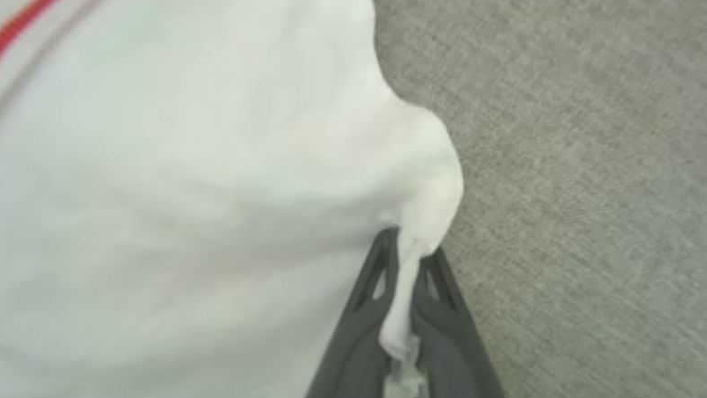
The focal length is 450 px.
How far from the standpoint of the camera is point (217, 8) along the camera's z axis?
10.1cm

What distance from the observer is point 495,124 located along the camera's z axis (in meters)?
0.105

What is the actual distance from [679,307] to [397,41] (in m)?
0.094

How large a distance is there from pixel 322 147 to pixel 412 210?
0.024 metres

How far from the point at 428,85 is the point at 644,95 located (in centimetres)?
5.3

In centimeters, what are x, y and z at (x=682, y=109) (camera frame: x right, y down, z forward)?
(8.0, -2.2, 10.2)

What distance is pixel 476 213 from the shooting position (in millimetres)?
105

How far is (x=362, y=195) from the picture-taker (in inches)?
3.76

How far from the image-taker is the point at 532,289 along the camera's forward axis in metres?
0.103

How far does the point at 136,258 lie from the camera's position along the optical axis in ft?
0.325

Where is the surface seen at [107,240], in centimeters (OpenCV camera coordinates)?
(-5.3, 0.9, 10.0)

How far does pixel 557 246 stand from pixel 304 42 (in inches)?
2.97

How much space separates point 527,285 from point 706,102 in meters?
0.063

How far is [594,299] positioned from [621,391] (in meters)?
0.023

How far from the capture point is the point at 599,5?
0.105m

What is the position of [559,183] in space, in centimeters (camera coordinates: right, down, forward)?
(4.9, -0.4, 10.3)

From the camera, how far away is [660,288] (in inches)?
3.94

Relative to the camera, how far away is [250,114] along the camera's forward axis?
3.90 inches
